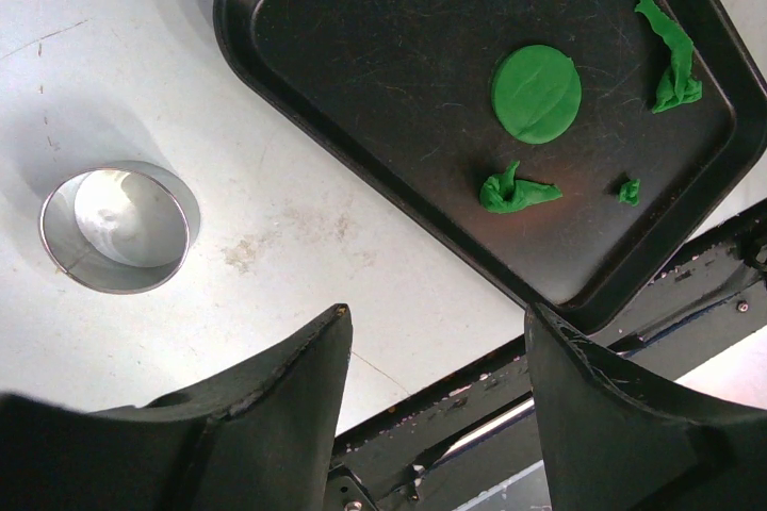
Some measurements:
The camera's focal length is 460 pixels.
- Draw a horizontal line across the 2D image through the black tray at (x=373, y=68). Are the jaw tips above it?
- No.
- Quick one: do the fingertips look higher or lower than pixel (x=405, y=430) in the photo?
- The fingertips are higher in the photo.
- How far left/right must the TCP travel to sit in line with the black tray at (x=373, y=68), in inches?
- It comes to 1.6 in left.
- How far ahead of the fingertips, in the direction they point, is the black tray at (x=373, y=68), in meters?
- 0.184 m or so.
